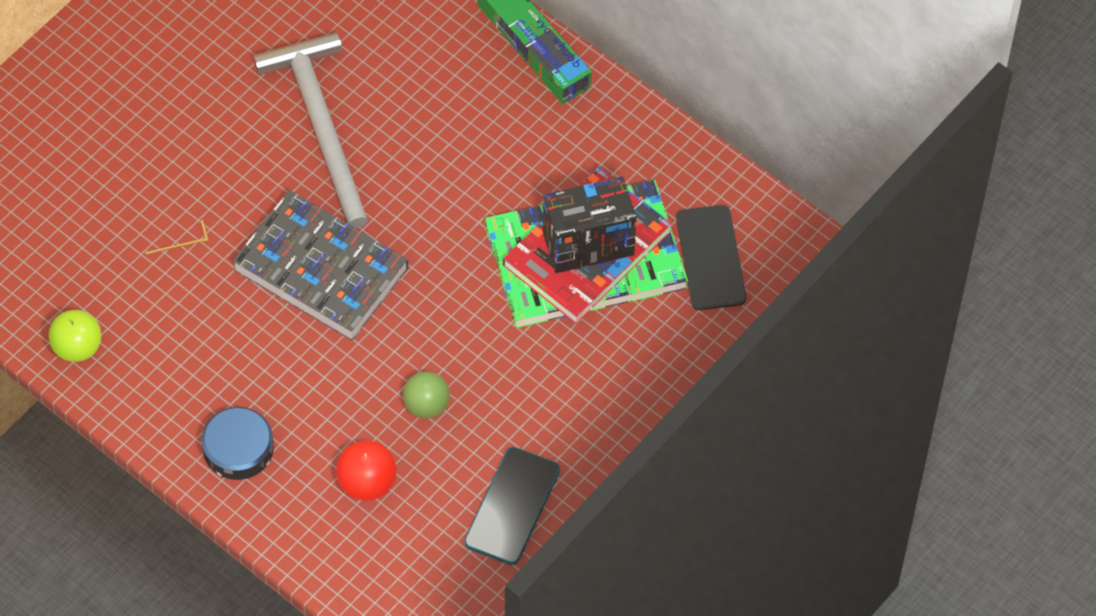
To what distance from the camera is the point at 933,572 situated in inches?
216.50

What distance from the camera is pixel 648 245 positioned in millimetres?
4732

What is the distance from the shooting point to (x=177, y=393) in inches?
183.83

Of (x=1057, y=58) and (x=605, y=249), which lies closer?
(x=605, y=249)

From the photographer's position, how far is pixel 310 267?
4727mm

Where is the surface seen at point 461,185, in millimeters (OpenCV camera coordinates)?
(-108, -154, 4813)

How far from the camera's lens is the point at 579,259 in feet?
15.40

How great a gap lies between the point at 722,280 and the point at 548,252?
21.8 centimetres

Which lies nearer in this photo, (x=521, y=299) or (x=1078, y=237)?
(x=521, y=299)

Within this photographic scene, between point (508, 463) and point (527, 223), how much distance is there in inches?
12.85

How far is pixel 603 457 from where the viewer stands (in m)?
4.63

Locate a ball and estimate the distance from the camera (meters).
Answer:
(426,394), 4.612 meters

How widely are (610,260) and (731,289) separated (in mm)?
154

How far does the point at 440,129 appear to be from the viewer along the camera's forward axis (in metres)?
4.85

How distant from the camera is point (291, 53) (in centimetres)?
487.2

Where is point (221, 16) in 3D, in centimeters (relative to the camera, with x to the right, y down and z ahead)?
(-41.9, -37.4, 492.8)

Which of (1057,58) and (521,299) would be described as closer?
(521,299)

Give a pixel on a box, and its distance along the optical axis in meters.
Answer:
(589, 224), 4.635 meters

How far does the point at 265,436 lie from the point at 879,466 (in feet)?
2.73
